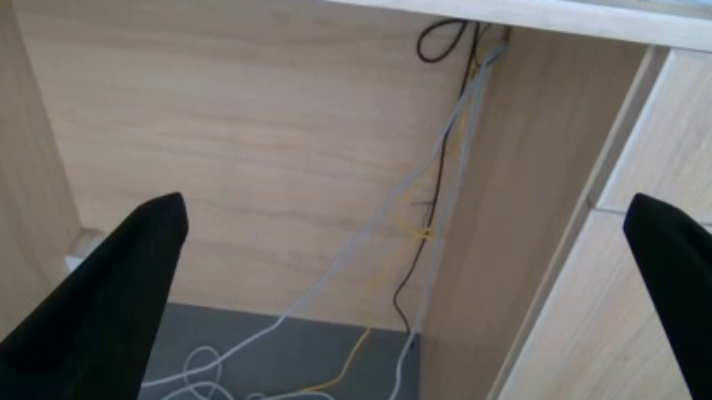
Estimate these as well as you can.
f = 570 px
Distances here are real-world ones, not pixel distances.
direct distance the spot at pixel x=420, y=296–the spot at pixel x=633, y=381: 66.2 centimetres
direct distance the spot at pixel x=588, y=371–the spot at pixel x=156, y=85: 77.6 centimetres
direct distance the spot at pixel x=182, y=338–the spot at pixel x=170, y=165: 40.4 centimetres
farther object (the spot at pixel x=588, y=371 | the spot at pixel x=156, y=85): the spot at pixel x=156, y=85
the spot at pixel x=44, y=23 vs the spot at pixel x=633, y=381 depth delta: 34.1 centimetres
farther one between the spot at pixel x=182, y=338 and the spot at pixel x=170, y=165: the spot at pixel x=182, y=338
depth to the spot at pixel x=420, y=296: 122.0 centimetres
